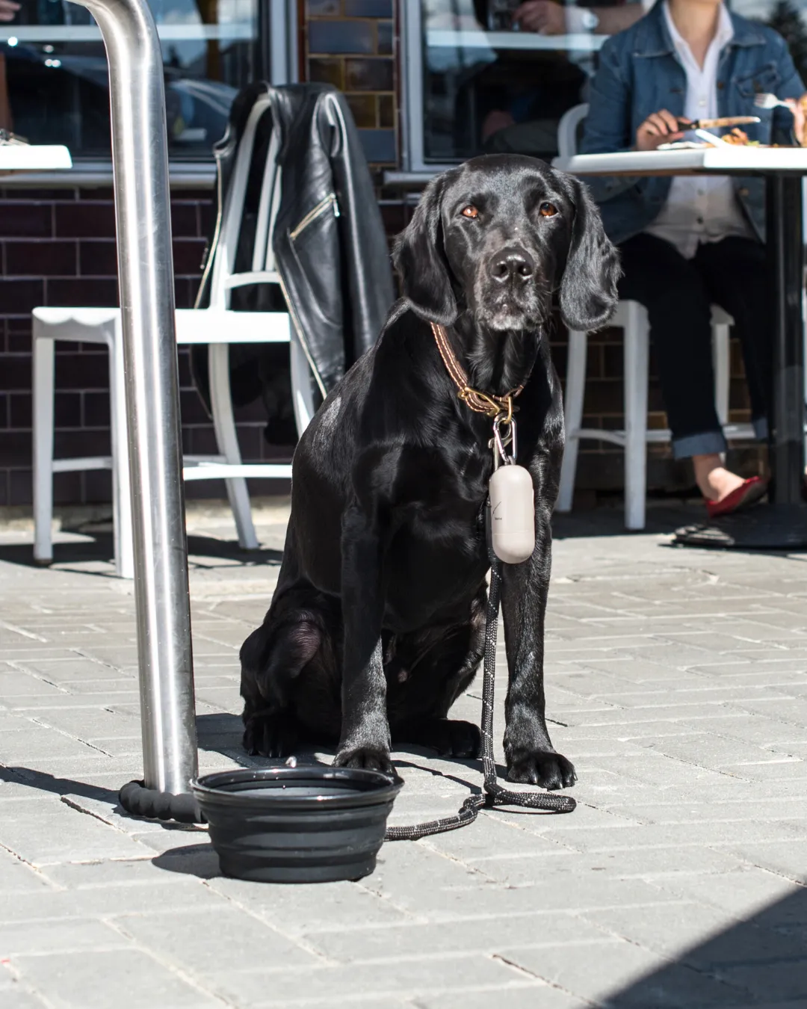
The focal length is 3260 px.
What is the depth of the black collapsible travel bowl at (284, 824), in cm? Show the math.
Edge pixels: (193, 784), (402, 784)
Real size ≈ 31.3 cm
Apparent size = 402 - 193 = 209 px
Depth = focal length × real size / apparent size = 3260 × 31.3 / 209 = 488.2 cm
